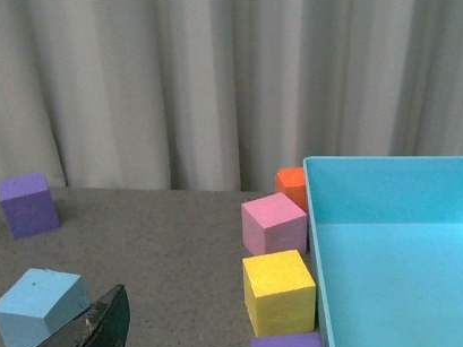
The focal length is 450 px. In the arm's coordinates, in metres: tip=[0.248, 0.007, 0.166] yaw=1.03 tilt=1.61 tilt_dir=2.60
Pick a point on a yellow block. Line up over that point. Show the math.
Yellow block: pixel (279, 280)
Going straight down, the gripper lands: below the image
Gap right in the image: about -0.004 m
Gap up in the image: about 0.266 m
Image right, in the arm's axes = (cos(yaw), sin(yaw)) = (cos(1.03), sin(1.03)) = (0.515, 0.857)
Image up, in the arm's axes = (-sin(yaw), cos(yaw)) = (-0.857, 0.515)
Move = gap right * image right + gap up * image up = -0.004 * (0.515, 0.857) + 0.266 * (-0.857, 0.515) = (-0.230, 0.134) m
New position = tip + move = (0.248, 0.007) + (-0.230, 0.134) = (0.018, 0.141) m
Length of the move = sqrt((-0.230)^2 + 0.134^2) = 0.266 m
Already lined up (within 0.02 m)? 0.266 >= 0.02, so no
